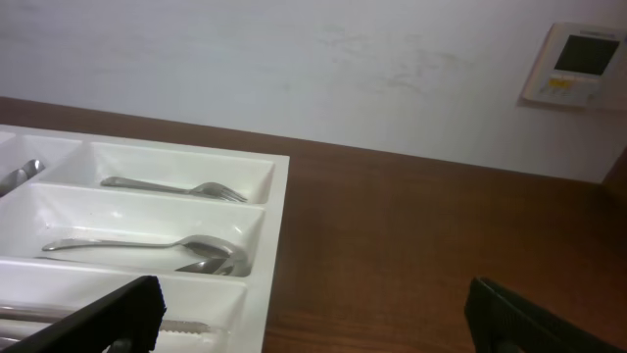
the fork at [212, 190] L/R: Left
gripper advance to level with the fork at [212, 190]: 12 in
